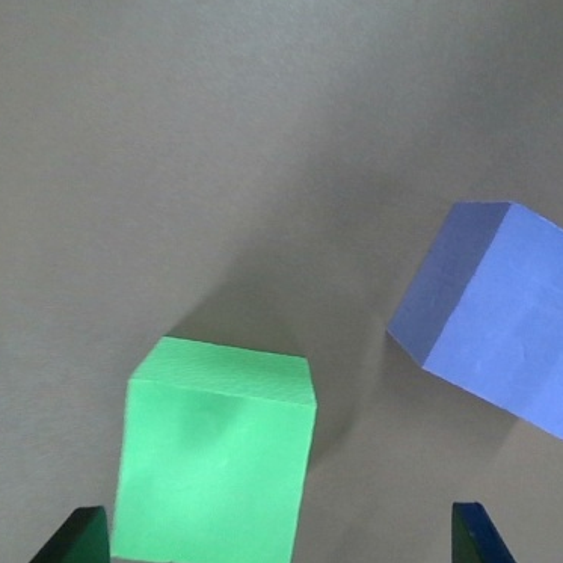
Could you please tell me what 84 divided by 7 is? It is 12.
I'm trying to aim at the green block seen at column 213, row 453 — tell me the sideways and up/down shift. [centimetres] left by 2.2 / up by 1.1
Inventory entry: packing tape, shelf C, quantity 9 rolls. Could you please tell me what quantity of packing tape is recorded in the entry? The entry records 9 rolls of packing tape.
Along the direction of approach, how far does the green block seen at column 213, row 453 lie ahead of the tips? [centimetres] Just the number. 1.8
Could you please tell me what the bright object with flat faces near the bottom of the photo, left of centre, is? It is a green block, shaped like a cube.
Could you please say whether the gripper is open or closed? The gripper is open, with its two fingertips spread well apart.
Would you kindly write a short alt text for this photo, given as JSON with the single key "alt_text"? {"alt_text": "Two coloured blocks, one green and one blue, on a plain grey surface, with the tips of a gripper at the bottom edge."}
